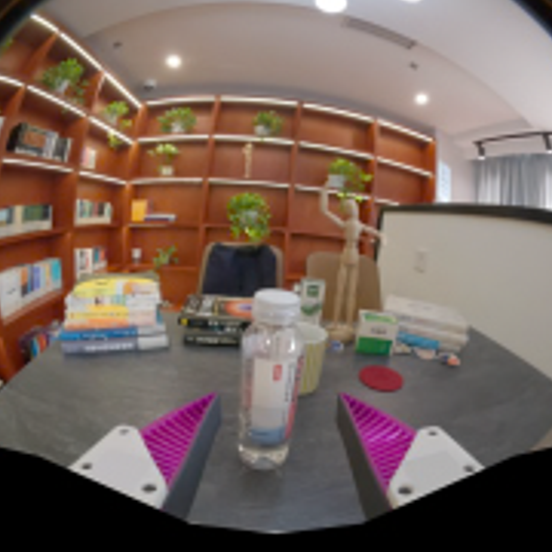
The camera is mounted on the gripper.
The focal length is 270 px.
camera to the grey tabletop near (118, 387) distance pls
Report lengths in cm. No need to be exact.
About 34 centimetres from the camera.
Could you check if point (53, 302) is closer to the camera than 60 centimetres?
No.
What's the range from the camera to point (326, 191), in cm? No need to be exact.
About 56 centimetres.
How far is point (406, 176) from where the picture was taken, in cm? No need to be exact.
Roughly 261 centimetres from the viewpoint.
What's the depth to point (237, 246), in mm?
Roughly 1221 millimetres from the viewpoint.
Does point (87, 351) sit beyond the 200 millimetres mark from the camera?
Yes.
